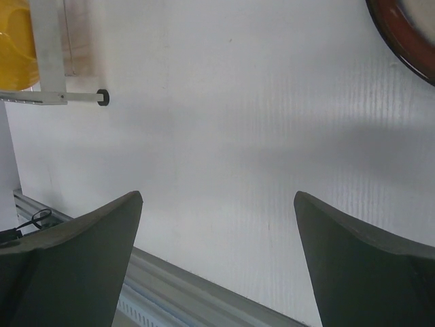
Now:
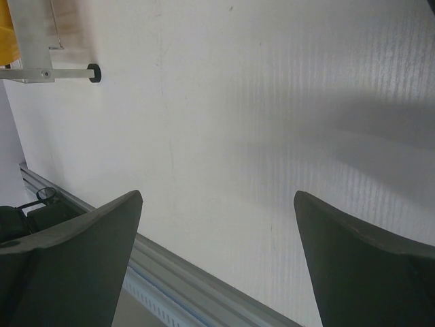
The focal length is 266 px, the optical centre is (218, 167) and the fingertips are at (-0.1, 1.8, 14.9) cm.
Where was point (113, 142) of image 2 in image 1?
[117, 160]
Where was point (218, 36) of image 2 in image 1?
[220, 63]
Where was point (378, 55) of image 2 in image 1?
[365, 88]
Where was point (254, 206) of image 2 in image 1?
[254, 211]
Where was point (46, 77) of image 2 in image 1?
[61, 99]
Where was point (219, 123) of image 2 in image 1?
[221, 137]
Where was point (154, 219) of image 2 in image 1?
[154, 231]
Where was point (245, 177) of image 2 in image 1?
[245, 185]
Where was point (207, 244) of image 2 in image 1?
[207, 251]
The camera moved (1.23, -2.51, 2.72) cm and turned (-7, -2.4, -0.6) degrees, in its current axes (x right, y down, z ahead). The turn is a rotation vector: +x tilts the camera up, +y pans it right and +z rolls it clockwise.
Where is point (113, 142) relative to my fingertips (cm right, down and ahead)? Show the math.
Match in image 1: (117, 160)
Lens distortion: small
Without the rotation = (117, 160) rotated by (7, 2.4, 0.6) degrees = (129, 127)
Shift in x = 129 - 113 = 16 px
Pixels from centre = 129 - 218 = -89 px
Depth = (focal length * move right - pixels from centre * move ahead) / shift = (266 * 1.23 - (-89) * 2.72) / 16 = (327.18 - (-242.08)) / 16 = 569.26 / 16 = 35.6 cm
Right of the camera = (x - centre x) * depth / focal length = (113 - 218) * 35.6 / 266 = -14.1 cm
Down from the camera = (y - centre y) * depth / focal length = (142 - 167) * 35.6 / 266 = -3.3 cm
From the fingertips = (right, down, depth) - fingertips = (-14.1, -3.3, 35.6) - (-0.1, 1.8, 14.9) = (-14.0, -5.1, 20.7) cm
Between the fingers? no
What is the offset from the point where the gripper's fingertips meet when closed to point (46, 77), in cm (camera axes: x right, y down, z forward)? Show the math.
Match in image 1: (61, 99)
Lens distortion: small
Without the rotation = (61, 99) rotated by (7, 2.4, 0.6) degrees = (71, 64)
Shift in x = 71 - 46 = 25 px
Pixels from centre = 71 - 218 = -147 px
Depth = (focal length * move right - pixels from centre * move ahead) / shift = (266 * 1.23 - (-147) * 2.72) / 25 = (327.18 - (-399.84)) / 25 = 727.02 / 25 = 29.1 cm
Right of the camera ≈ -19.0 cm
Down from the camera ≈ -9.9 cm
From the fingertips = (right, down, depth) - fingertips = (-19.0, -9.9, 29.1) - (-0.1, 1.8, 14.9) = (-18.9, -11.7, 14.2) cm
Between the fingers? no
